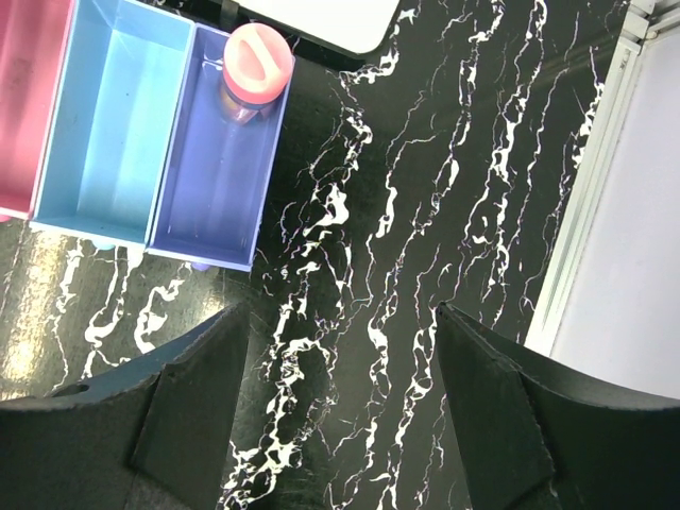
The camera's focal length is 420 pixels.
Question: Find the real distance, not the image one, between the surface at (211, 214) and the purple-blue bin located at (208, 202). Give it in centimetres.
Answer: ~1.1 cm

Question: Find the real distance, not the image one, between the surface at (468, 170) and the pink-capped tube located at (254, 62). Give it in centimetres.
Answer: ~26.4 cm

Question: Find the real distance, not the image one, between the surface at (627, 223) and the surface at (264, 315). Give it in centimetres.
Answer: ~42.9 cm

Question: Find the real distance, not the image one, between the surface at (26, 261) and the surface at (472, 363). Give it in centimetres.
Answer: ~38.6 cm

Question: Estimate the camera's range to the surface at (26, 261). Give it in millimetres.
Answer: ~347 mm

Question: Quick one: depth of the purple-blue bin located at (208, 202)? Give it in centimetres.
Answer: ~37.2 cm

